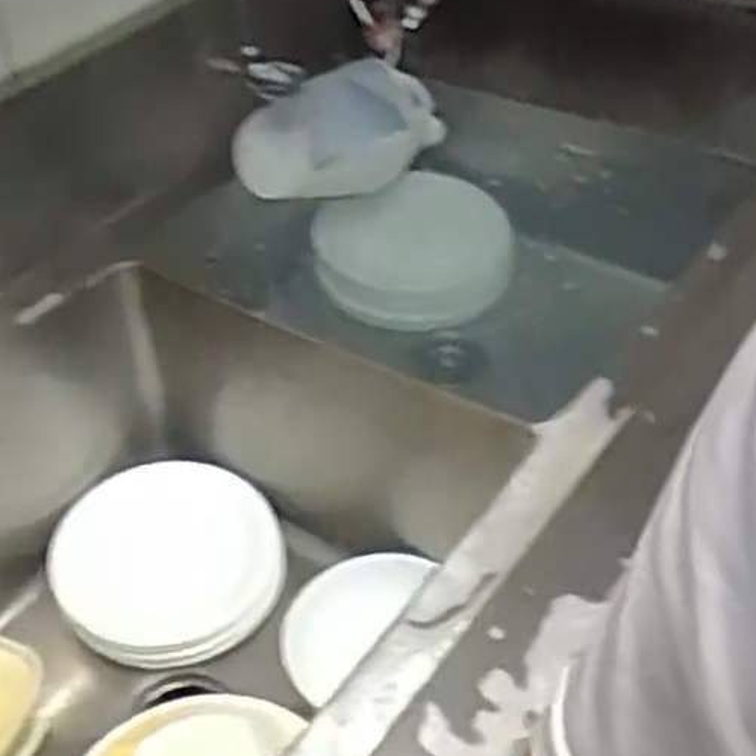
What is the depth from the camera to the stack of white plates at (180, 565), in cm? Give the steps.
Opposite edges: (45, 565), (286, 565)
True size parallel to the image plane ≈ 25.3 cm
Size in the image = 286 - 45 = 241 px
Focal length ≈ 1090 px
Distance from the camera = focal length · true size / size in the image = 1090 · 25.3 / 241 = 114.4 cm
